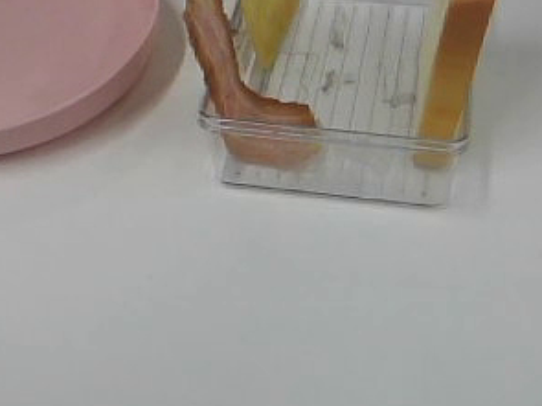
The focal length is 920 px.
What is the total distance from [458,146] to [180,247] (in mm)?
143

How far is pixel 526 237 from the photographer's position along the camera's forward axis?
0.454 m

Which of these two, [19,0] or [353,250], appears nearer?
[353,250]

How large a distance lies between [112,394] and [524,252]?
20.8cm

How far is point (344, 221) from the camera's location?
0.465 meters

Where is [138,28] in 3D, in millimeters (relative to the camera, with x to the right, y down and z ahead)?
(-79, -104, 555)

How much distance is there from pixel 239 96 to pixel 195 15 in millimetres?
46

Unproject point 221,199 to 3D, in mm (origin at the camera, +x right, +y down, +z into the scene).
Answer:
(-26, -2, 478)

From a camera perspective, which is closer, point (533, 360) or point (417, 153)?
point (533, 360)

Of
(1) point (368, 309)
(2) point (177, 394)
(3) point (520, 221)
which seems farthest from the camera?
(3) point (520, 221)

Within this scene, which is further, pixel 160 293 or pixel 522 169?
pixel 522 169

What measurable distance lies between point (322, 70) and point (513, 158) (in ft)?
0.409

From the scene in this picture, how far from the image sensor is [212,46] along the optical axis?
0.453 meters

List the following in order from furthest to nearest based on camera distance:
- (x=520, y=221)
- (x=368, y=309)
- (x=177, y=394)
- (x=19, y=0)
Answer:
(x=19, y=0)
(x=520, y=221)
(x=368, y=309)
(x=177, y=394)

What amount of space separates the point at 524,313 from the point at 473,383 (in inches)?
1.86

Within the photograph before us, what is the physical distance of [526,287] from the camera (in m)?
0.433

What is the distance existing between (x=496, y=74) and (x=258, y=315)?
0.712 ft

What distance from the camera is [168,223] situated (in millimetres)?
468

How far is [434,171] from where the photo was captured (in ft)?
1.493

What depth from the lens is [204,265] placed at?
0.448 metres

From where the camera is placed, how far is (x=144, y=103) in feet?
1.743

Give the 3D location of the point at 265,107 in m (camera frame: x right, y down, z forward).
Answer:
(-0.003, -0.049, 0.472)

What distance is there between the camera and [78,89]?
1.739ft
